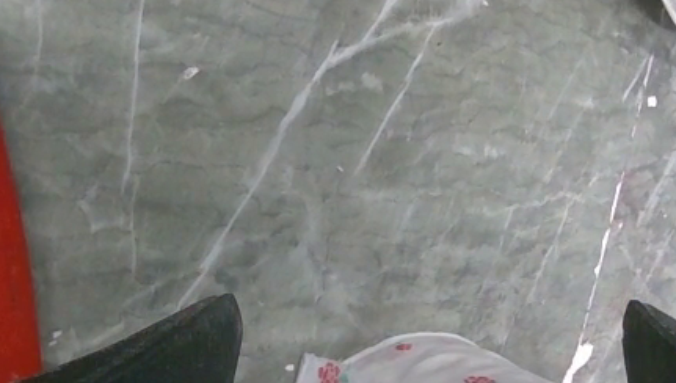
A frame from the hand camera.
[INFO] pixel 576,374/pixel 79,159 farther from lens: Pixel 576,374.
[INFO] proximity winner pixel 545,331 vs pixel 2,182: Pixel 2,182.
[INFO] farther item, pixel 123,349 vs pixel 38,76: Pixel 38,76.
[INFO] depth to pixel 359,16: 0.224m.
